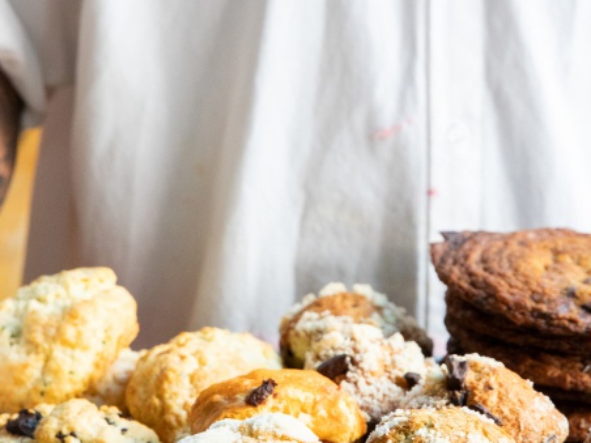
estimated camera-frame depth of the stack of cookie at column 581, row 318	668 mm
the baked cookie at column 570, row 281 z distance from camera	691 mm
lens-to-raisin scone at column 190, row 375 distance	666 mm
